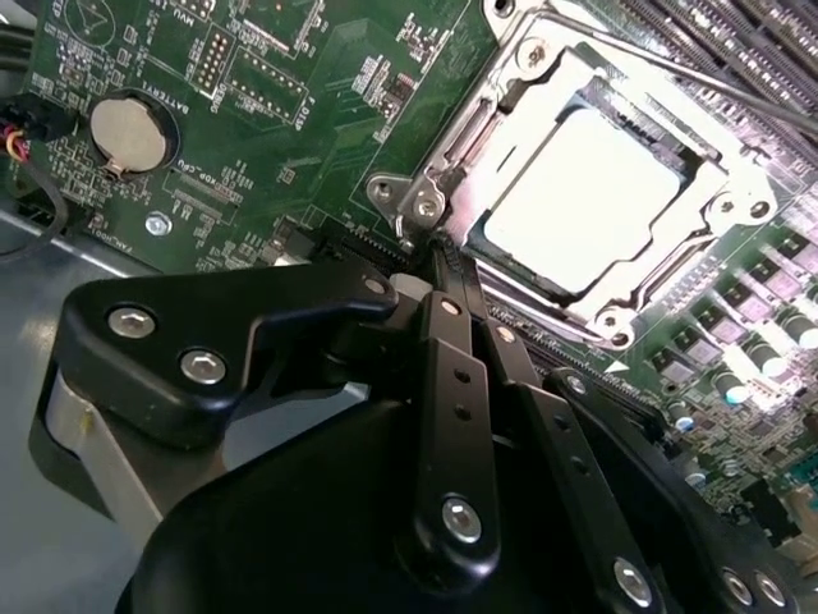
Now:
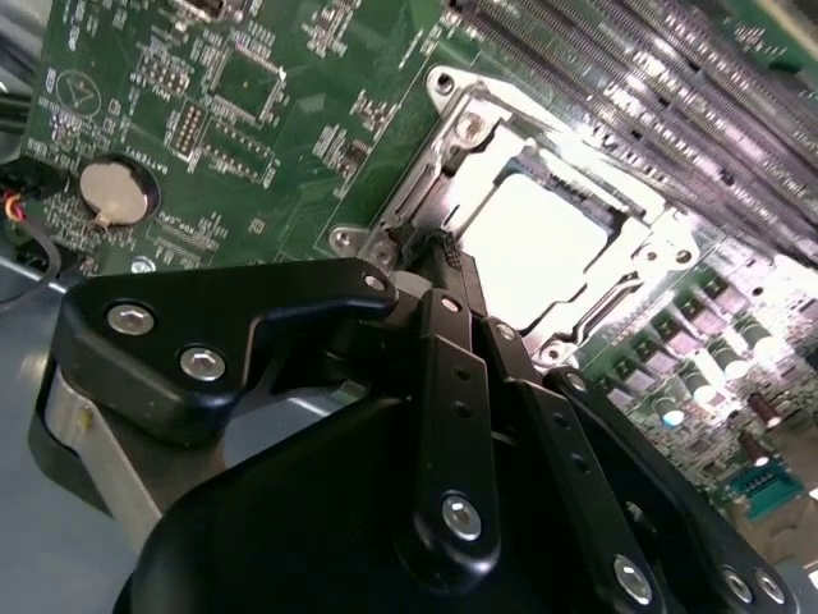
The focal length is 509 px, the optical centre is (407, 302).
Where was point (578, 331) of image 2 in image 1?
[638, 296]
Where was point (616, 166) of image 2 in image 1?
[692, 103]
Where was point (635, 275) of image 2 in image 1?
[706, 230]
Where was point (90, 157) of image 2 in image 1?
[101, 95]
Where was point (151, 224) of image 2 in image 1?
[168, 174]
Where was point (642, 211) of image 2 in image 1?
[717, 156]
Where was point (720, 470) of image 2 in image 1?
[781, 455]
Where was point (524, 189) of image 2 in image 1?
[590, 127]
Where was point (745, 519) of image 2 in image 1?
[808, 509]
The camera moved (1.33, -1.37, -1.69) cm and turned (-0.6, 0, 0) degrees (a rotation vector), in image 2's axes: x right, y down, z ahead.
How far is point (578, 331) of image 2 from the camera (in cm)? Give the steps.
In image 1: (638, 296)
Lens distortion: small
Without the rotation = (638, 296) rotated by (0.6, 0, 0) degrees = (638, 291)
Parallax in x = 638 − 578 = 60 px
Pixels from centre = 638 − 407 = 231 px
Depth = (focal length × move right − pixels from centre × move ahead) / parallax = (509 × 1.33 − 231 × (-1.69)) / 60 = (676.97 − (-390.39)) / 60 = 1067.36 / 60 = 17.8 cm
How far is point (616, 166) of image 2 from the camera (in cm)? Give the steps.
In image 1: (692, 103)
Lens distortion: small
Without the rotation = (692, 103) rotated by (0.6, 0, 0) degrees = (693, 97)
Parallax in x = 693 − 616 = 77 px
Pixels from centre = 693 − 407 = 286 px
Depth = (focal length × move right − pixels from centre × move ahead) / parallax = (509 × 1.33 − 286 × (-1.69)) / 77 = (676.97 − (-483.34)) / 77 = 1160.31 / 77 = 15.1 cm
